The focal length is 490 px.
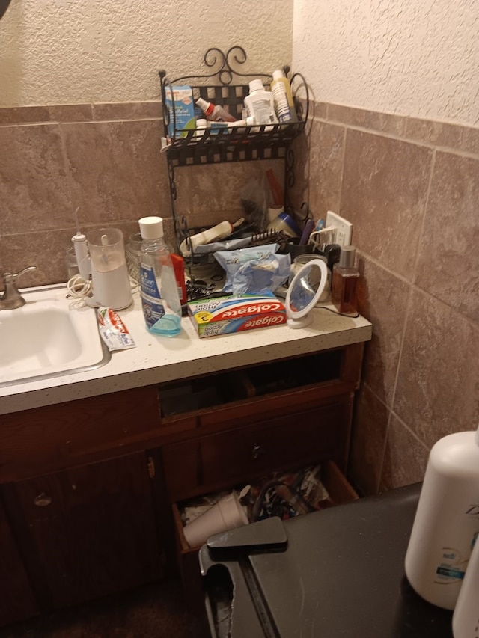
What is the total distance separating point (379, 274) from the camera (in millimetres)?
1031

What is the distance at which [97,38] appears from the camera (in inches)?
44.1

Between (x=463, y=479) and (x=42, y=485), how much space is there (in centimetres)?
86

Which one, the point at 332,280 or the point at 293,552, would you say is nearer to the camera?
the point at 293,552

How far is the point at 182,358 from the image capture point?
0.98m

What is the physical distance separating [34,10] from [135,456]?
1001 mm

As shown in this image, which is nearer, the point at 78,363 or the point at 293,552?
the point at 293,552

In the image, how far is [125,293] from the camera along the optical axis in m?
1.16

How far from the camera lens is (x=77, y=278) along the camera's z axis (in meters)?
1.24

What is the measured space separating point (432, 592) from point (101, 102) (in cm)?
118

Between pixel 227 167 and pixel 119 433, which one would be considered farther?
pixel 227 167

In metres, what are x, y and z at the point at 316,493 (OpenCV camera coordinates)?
(0.20, 0.45, 1.25)

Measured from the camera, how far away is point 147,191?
4.24 feet

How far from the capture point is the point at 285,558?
0.61 m

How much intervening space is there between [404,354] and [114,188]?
82 centimetres

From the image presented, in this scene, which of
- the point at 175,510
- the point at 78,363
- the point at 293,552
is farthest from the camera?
the point at 175,510

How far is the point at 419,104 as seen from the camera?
83cm

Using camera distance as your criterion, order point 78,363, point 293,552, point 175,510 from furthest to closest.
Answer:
point 175,510, point 78,363, point 293,552

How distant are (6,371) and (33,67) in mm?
707

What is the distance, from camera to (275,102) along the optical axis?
4.02 feet

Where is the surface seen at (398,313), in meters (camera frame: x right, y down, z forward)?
(0.32, -0.01, 0.99)

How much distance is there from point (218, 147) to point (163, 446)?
765mm

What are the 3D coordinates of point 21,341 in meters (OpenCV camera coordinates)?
(-0.54, 0.06, 1.21)
